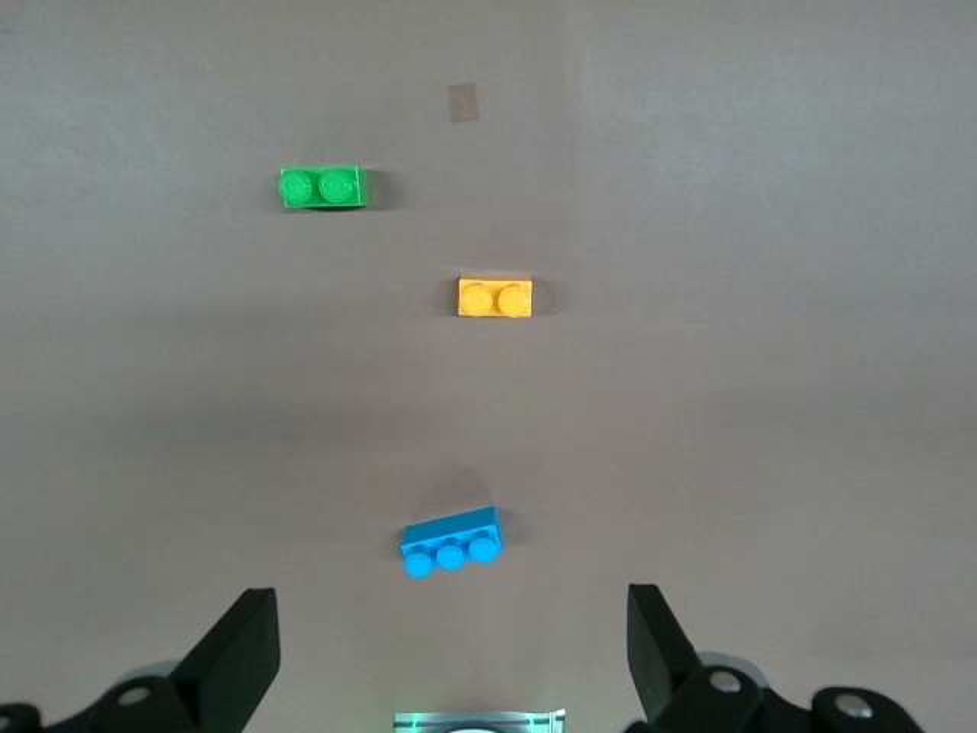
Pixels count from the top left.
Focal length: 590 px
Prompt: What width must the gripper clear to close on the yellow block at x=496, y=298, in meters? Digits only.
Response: 0.033

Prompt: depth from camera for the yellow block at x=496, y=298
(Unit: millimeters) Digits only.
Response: 506

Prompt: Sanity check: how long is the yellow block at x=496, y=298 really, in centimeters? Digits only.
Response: 6.3

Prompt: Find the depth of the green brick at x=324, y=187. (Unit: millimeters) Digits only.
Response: 465

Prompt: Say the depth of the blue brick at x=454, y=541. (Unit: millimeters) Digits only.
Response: 568

